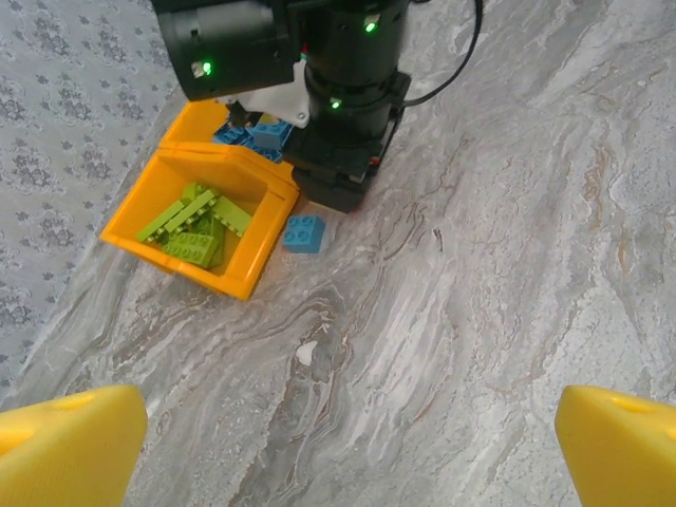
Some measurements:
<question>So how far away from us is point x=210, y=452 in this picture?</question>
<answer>Depth: 352 mm.</answer>
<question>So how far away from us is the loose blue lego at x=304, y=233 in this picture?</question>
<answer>Depth: 388 mm.</answer>
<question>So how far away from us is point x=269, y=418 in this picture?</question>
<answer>Depth: 343 mm.</answer>
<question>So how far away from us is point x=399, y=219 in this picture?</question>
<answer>Depth: 377 mm.</answer>
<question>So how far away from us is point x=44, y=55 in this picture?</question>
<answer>Depth: 553 mm.</answer>
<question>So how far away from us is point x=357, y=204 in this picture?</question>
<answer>Depth: 330 mm.</answer>
